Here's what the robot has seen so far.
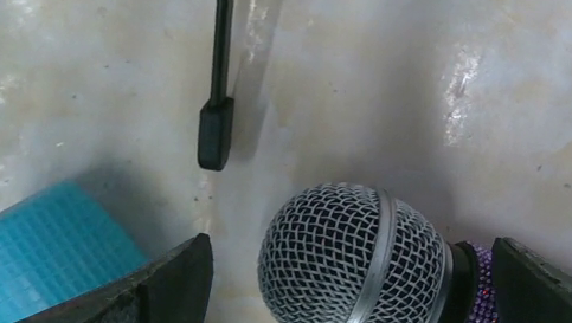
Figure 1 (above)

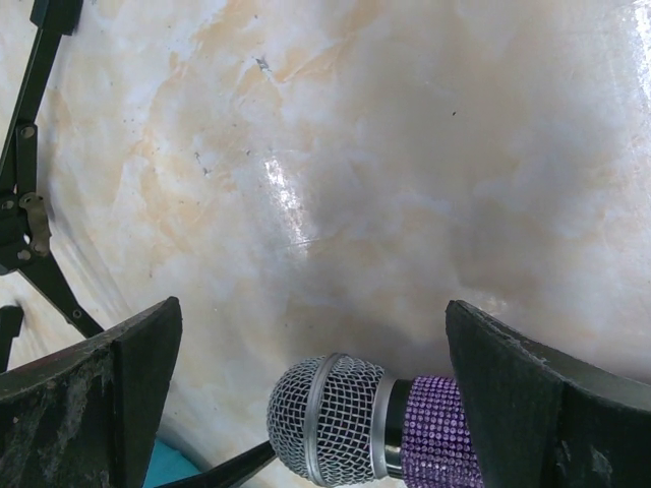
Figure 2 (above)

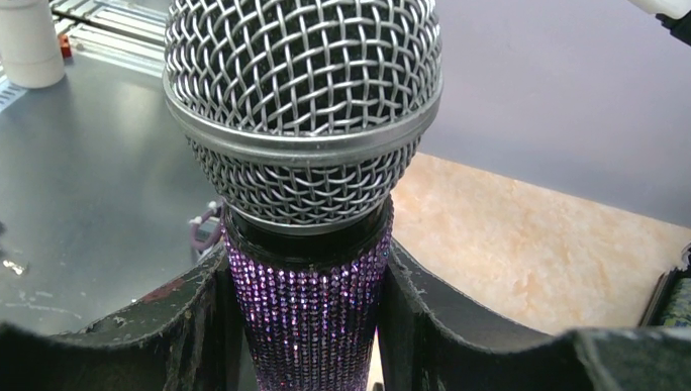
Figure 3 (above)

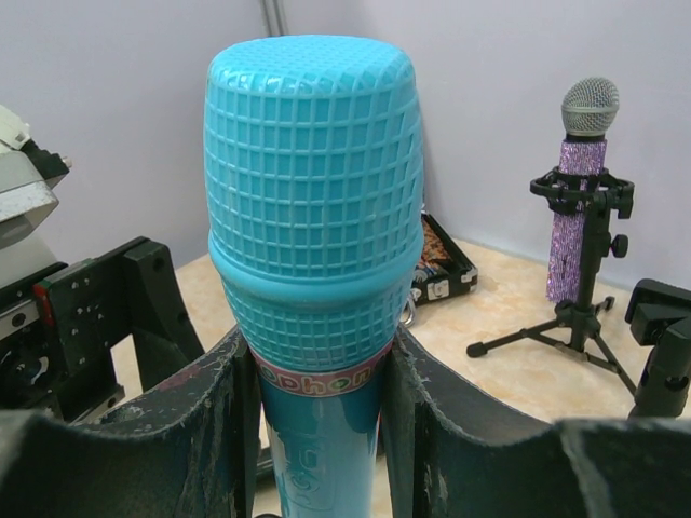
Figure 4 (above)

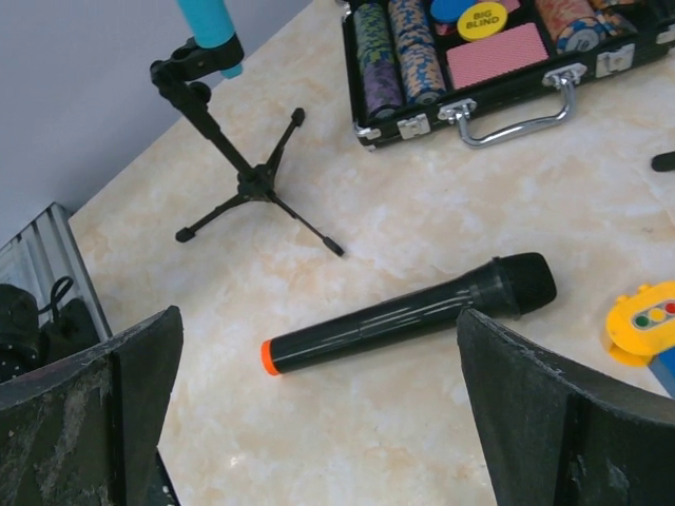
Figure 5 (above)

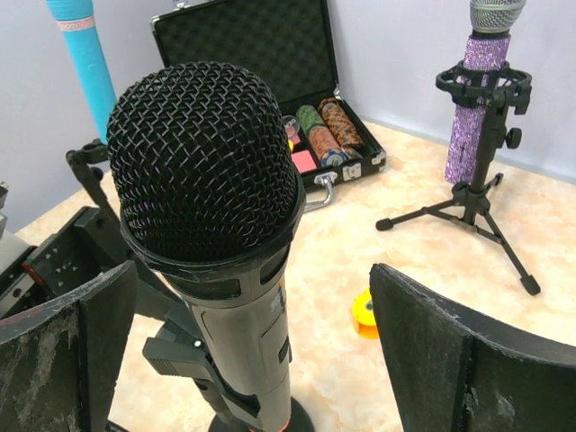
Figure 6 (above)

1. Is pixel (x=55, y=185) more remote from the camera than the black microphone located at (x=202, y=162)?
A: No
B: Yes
B
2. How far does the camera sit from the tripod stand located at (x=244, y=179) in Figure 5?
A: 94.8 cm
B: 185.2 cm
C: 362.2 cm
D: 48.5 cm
D
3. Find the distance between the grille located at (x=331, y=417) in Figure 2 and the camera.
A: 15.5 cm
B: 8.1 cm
A
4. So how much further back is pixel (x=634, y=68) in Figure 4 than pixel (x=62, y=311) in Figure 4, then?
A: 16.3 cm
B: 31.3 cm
B
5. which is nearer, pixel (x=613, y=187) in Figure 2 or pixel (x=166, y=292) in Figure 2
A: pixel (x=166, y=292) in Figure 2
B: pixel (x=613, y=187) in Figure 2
B
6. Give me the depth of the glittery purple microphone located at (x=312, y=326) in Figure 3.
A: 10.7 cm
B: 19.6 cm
A
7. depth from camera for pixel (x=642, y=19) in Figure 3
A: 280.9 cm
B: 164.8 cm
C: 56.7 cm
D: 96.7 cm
C
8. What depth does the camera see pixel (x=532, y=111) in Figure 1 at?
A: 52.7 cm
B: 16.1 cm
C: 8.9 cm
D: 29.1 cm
B
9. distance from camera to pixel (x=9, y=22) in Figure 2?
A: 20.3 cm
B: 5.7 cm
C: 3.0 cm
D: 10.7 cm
A
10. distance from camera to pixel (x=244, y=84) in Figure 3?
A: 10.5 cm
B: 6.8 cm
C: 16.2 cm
B
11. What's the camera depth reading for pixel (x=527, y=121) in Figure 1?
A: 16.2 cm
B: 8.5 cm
A
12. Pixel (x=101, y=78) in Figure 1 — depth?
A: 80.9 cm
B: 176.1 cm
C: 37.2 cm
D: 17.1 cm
D
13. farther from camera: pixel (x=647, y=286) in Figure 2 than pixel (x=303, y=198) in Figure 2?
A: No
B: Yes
A
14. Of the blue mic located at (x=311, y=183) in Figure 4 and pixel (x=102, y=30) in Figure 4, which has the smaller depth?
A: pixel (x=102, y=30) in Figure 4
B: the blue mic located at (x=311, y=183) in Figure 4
B
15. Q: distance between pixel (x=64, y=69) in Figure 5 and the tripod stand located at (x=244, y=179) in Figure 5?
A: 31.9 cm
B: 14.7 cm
A
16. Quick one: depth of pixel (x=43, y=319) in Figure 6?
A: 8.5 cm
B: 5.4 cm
A
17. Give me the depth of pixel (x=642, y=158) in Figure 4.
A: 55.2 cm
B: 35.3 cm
A
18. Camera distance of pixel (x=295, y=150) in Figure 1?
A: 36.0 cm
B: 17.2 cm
B
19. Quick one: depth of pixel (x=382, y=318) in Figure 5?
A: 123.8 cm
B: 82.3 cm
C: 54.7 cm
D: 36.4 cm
D
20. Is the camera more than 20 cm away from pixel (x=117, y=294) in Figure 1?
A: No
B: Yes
A
